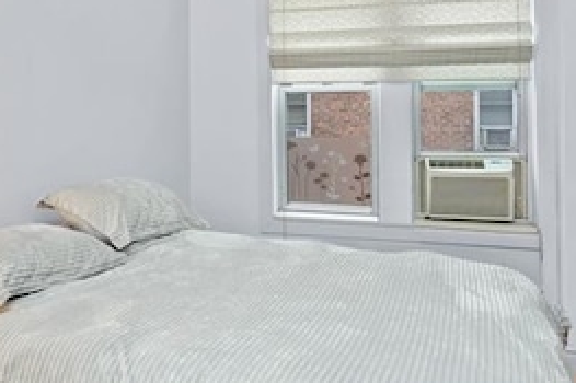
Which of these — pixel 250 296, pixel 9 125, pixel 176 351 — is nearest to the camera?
pixel 176 351

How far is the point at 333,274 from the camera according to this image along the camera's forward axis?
2.32 meters

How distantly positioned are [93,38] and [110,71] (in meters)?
0.21

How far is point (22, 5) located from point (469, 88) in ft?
7.96

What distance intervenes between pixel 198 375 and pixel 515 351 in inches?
32.0

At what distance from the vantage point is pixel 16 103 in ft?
8.16

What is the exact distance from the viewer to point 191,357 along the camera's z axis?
1.59 meters

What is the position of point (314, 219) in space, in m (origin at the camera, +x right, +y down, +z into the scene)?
(0.14, 0.15, 3.77)

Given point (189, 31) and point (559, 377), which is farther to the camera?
point (189, 31)

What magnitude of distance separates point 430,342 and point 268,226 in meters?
2.21

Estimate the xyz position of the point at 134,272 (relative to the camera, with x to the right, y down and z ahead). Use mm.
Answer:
(-573, 286, 2279)

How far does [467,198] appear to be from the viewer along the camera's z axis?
11.7 feet

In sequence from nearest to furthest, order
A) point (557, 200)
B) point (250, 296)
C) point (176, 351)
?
1. point (176, 351)
2. point (250, 296)
3. point (557, 200)

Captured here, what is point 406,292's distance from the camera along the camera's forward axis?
2128mm

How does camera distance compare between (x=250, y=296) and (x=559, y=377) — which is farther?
(x=250, y=296)

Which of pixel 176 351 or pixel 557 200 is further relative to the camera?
pixel 557 200

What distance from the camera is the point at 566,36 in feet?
10.4

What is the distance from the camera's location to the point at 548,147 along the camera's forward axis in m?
3.39

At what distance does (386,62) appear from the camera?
3.54 meters

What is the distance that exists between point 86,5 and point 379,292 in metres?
1.92

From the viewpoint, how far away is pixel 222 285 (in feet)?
7.13

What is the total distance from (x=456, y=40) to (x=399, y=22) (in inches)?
12.9

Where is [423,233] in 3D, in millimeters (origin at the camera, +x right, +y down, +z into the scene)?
(742, 207, 3609)
